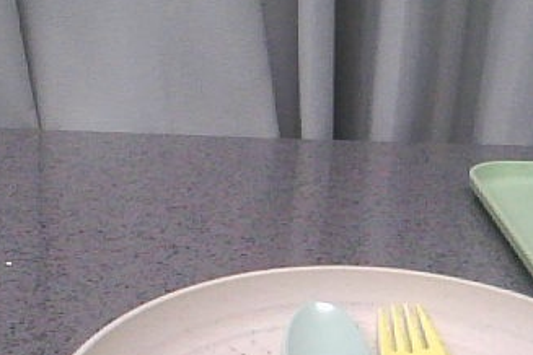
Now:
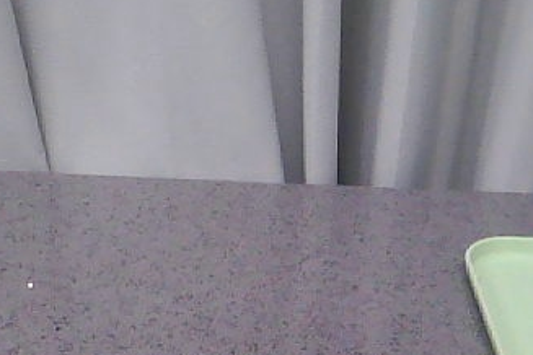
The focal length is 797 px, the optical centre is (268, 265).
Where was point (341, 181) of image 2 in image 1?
[337, 137]
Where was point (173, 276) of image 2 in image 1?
[166, 195]
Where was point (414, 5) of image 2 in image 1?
out of view
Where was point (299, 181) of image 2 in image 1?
[294, 136]
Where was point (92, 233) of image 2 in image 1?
[81, 168]
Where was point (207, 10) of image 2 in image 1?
out of view
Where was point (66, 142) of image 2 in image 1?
[57, 100]
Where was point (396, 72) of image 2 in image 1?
[391, 20]
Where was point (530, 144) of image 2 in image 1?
[527, 96]
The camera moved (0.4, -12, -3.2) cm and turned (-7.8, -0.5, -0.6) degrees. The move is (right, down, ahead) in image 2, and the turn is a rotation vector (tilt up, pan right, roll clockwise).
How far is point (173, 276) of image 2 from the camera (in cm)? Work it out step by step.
Same point in image 1: (166, 195)
Lens distortion: small
With the camera's turn undone = (166, 195) rotated by (7.8, 0.5, 0.6) degrees = (172, 83)
Shift in y = 83 − 276 = -193 px
Pixels from centre = 83 − 265 = -182 px
Depth = (focal length × move down − pixels from centre × move ahead) / shift = (797 × (-12) − (-182) × (-3.2)) / (-193) = (-9564 − 582.4) / (-193) = -10146.4 / (-193) = 52.6 cm
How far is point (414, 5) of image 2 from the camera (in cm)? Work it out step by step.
Same point in image 1: out of view, so can't triangulate
Estimated depth ≈ 58.8 cm
